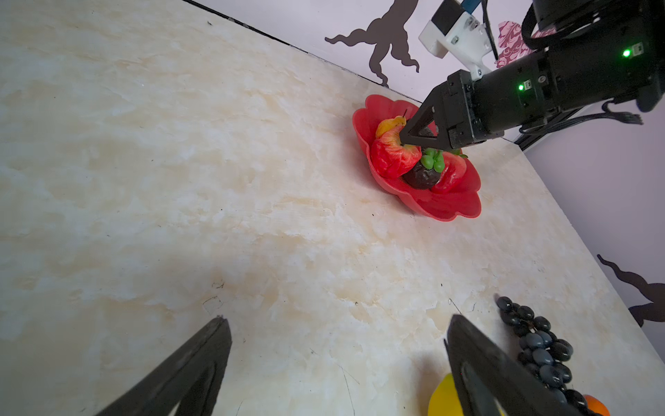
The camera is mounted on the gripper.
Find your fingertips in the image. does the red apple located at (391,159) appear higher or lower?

Higher

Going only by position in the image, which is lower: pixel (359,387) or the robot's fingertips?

Pixel (359,387)

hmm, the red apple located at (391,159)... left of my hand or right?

Right

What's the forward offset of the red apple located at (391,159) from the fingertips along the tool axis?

25.9 centimeters

